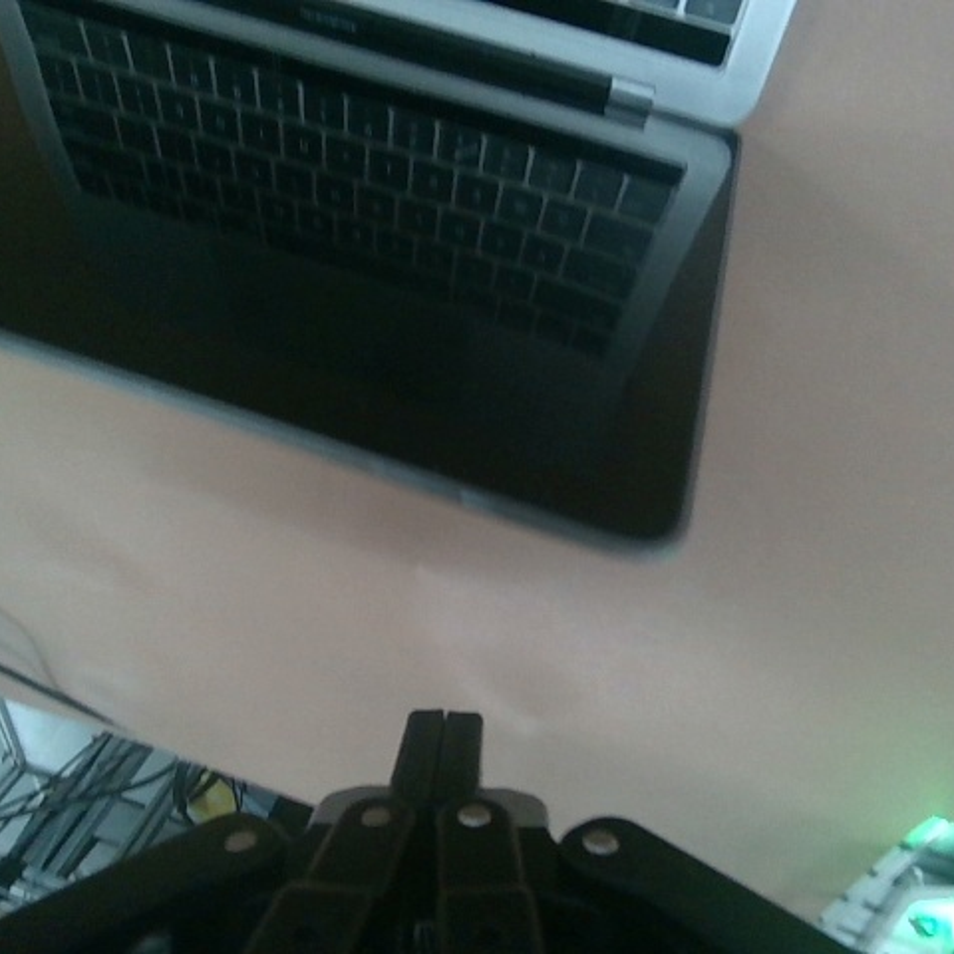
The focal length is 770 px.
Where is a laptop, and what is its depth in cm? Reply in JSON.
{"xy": [408, 237], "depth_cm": 29.8}
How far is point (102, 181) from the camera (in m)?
0.316
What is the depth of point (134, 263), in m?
0.326
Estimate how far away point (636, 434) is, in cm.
31.1
